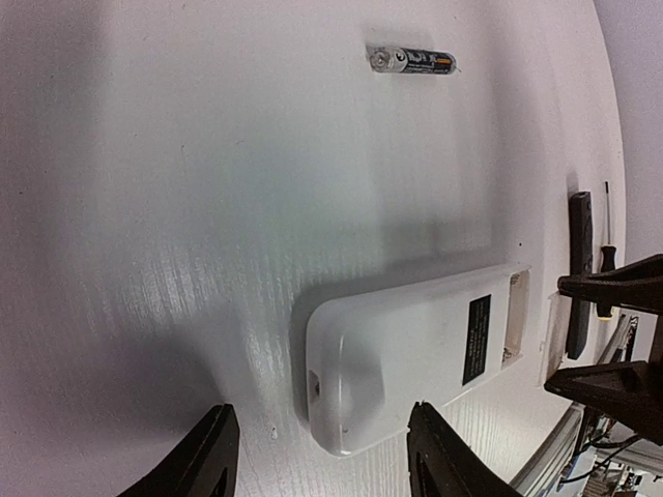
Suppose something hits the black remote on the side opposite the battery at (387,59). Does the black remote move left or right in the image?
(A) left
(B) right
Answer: A
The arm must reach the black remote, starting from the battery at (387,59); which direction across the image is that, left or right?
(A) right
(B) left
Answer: A
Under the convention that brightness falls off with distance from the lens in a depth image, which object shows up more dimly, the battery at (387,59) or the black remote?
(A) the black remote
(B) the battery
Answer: A
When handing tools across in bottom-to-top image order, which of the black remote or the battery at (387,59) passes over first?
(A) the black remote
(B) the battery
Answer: A
